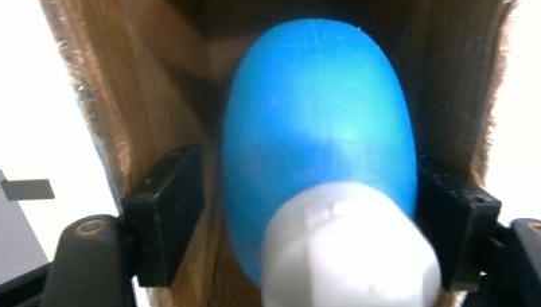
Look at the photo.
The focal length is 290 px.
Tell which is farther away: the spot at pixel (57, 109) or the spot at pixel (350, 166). Between the spot at pixel (57, 109) and the spot at pixel (350, 166), the one lying at greater depth is the spot at pixel (57, 109).
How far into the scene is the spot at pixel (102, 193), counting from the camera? From the viewpoint of this photo, the spot at pixel (102, 193) is 0.266 m away.
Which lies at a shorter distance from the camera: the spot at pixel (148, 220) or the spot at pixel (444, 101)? Between the spot at pixel (148, 220) and the spot at pixel (444, 101), the lens is nearest to the spot at pixel (148, 220).
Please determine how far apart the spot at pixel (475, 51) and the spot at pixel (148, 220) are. Going straight from the spot at pixel (475, 51) to the spot at pixel (148, 220) covers 0.087 m.
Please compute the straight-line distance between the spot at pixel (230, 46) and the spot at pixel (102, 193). In the real scene, the spot at pixel (230, 46) and the spot at pixel (102, 193) are separated by 0.178 m, point to point.
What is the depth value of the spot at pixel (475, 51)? The spot at pixel (475, 51) lies at roughly 0.071 m from the camera.
